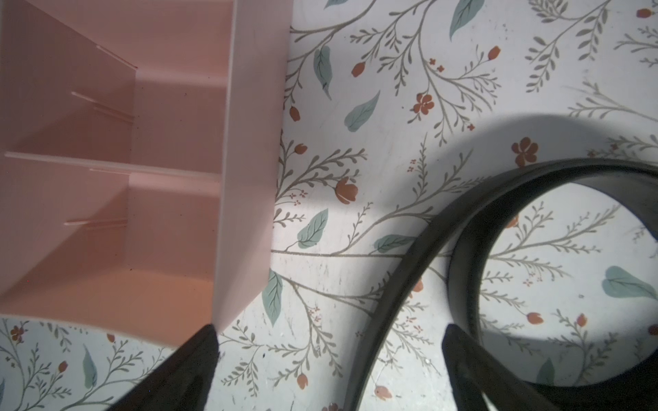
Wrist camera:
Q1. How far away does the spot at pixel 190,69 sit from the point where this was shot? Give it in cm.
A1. Looks like 16.6 cm.

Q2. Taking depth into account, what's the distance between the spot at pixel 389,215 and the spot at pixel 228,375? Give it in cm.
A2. Roughly 16.2 cm in a straight line.

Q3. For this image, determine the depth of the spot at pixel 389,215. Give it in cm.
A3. 15.7 cm from the camera.

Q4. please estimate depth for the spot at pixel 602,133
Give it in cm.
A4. Roughly 14.3 cm from the viewpoint.

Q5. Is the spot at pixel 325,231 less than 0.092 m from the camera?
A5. No.

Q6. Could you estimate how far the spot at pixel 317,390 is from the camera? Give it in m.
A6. That's 0.165 m.

